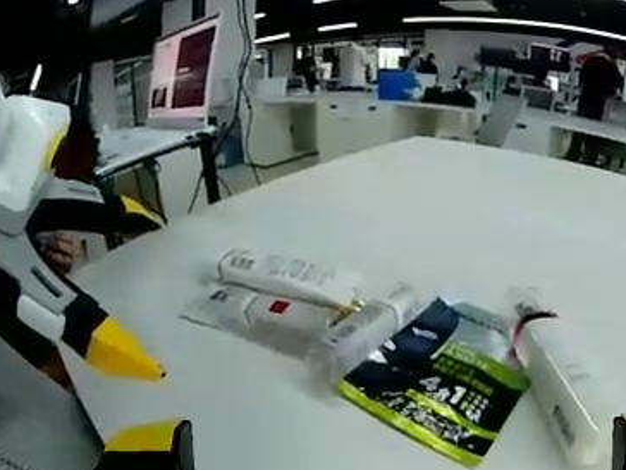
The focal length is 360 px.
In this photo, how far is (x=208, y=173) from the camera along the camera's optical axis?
89.8 centimetres

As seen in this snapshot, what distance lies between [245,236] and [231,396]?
0.296 meters

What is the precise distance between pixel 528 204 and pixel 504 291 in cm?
31.1

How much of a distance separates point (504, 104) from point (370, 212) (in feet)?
5.985

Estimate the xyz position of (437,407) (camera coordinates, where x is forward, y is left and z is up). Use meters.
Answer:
(0.218, -0.081, -0.117)

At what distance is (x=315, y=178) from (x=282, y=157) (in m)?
3.197

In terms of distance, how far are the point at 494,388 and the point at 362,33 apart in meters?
5.906

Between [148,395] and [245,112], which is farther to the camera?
[245,112]

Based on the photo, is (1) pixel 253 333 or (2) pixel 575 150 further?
(2) pixel 575 150

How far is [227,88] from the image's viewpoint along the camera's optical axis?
3.882 meters

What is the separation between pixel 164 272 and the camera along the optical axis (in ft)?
1.480

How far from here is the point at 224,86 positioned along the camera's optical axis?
12.686 feet

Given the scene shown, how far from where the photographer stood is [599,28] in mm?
3378

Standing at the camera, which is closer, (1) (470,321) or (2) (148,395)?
(2) (148,395)

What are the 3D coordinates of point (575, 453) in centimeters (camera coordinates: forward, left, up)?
(14.5, -14.8, -13.1)

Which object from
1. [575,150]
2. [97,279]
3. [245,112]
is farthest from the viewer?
[245,112]

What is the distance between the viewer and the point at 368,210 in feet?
1.866

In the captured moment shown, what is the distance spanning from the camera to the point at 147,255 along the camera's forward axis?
504 millimetres

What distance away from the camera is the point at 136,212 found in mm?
305

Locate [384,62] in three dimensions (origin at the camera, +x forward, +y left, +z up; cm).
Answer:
(515.0, -97.2, 268.4)

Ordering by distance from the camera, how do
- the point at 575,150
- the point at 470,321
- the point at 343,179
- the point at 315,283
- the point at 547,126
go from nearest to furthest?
the point at 470,321
the point at 315,283
the point at 343,179
the point at 547,126
the point at 575,150

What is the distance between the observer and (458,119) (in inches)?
102.45

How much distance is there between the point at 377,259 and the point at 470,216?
19.7 cm
